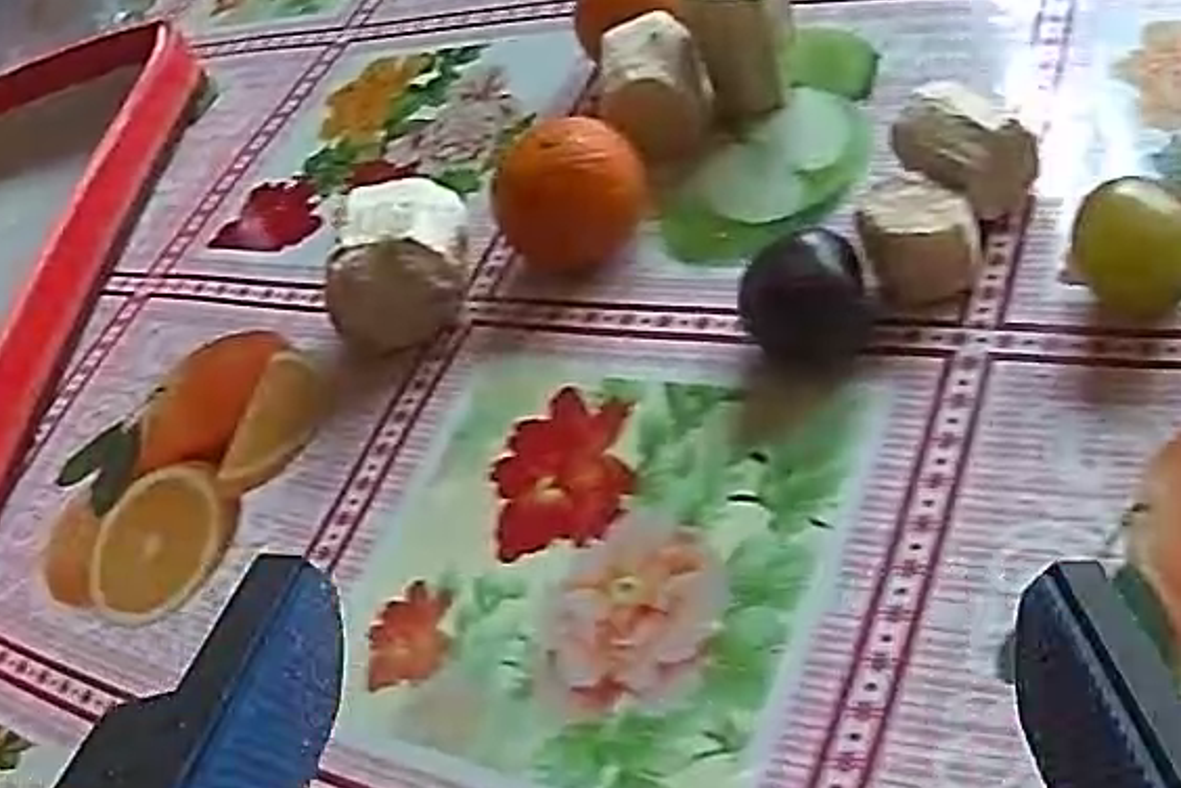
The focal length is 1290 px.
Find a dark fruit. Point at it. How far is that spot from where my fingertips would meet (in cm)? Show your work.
Where the fingertips would meet: at (680, 597), depth ≈ 12.9 cm
Dark fruit: at (805, 290), depth ≈ 25.4 cm
Ahead = object depth − fingertip depth = 25.4 − 12.9 = 12.5 cm
Right of the fingertips ≈ 2.6 cm
Down from the fingertips ≈ -2.7 cm
Straight-line distance = √(ahead² + right² + down²) = √(12.5² + 2.6² + (-2.7)²) = 13.0 cm
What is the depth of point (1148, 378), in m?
0.231
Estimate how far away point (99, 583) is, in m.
0.283
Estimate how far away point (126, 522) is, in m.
0.296
